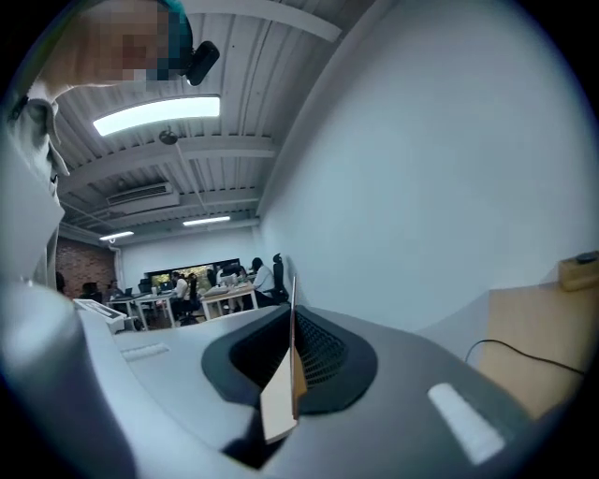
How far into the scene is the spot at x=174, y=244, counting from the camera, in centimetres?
355.7 centimetres

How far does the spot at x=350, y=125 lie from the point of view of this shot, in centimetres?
86.6 centimetres

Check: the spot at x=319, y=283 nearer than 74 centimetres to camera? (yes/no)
No

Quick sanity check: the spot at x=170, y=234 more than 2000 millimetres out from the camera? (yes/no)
Yes

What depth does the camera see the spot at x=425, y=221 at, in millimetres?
592 millimetres

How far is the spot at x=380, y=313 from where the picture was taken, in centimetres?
92.0 centimetres

